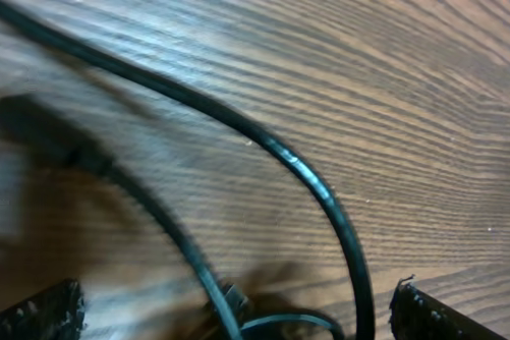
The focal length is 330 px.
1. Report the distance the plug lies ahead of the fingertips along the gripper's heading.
17mm
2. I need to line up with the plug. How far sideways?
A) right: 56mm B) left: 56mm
B
